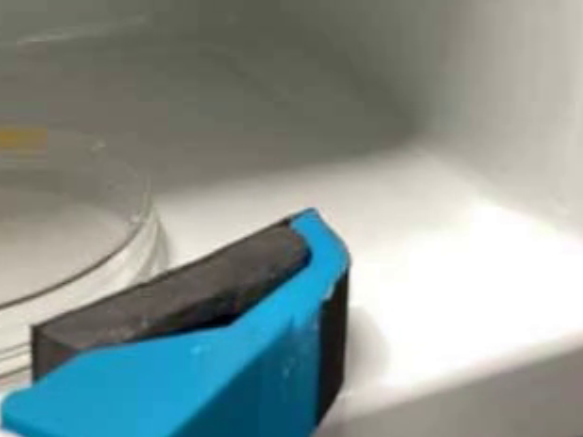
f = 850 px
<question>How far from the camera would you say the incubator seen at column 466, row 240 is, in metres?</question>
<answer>0.246 m</answer>
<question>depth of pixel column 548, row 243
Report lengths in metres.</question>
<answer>0.238 m</answer>
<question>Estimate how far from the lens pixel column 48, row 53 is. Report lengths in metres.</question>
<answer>0.406 m</answer>
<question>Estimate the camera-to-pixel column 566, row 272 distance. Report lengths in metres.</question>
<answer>0.227 m</answer>
